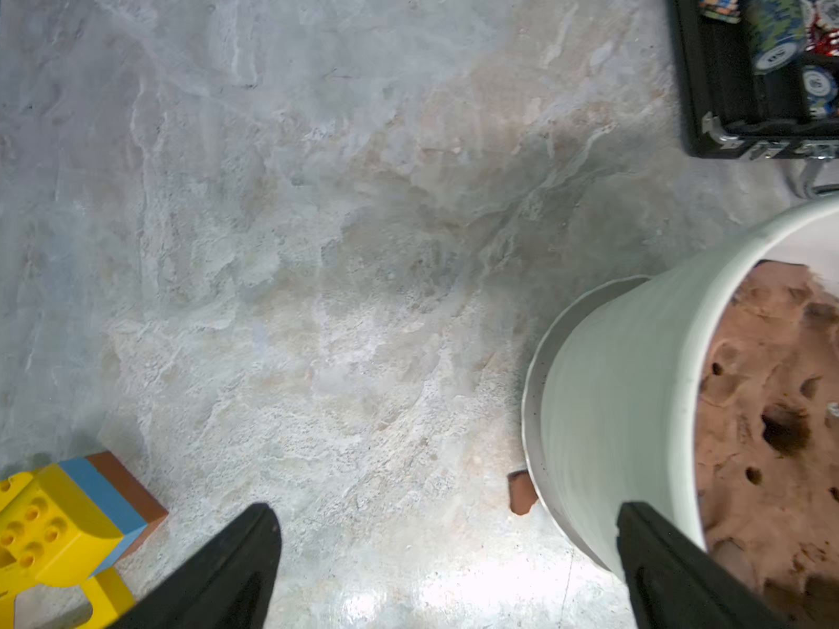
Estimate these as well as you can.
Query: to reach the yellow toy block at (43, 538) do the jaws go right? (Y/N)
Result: N.
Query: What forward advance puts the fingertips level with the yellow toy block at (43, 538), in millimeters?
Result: 61 millimeters.
